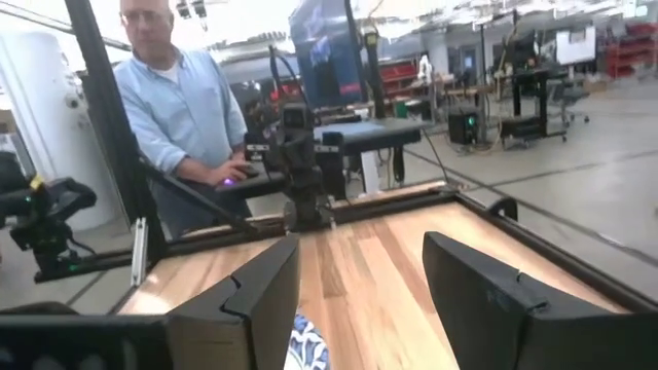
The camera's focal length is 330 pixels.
### For my depth test, please say which of the point at (616, 186) and the point at (287, 150) is the farther object.
A. the point at (287, 150)
B. the point at (616, 186)
B

### For my depth test, please say which of the point at (165, 328) and the point at (394, 39) is the farther object.
A. the point at (165, 328)
B. the point at (394, 39)
B

### Measure the point at (616, 186) to the point at (394, 39), straight line.
A. 1.9 metres
B. 3.6 metres
C. 1.0 metres
B

### What distance is the point at (434, 66) from the camera at?
A. 2.6 metres
B. 0.6 metres
C. 1.3 metres
D. 5.3 metres
D

### Give an estimate of the distance between the point at (434, 66) and the point at (397, 61).
A. 0.6 metres
B. 0.3 metres
A

### Please report the distance between the lens and the point at (397, 61).
A. 8.0 metres
B. 5.3 metres
B

### Range to the point at (511, 70)?
A. 4.9 metres
B. 2.5 metres
A

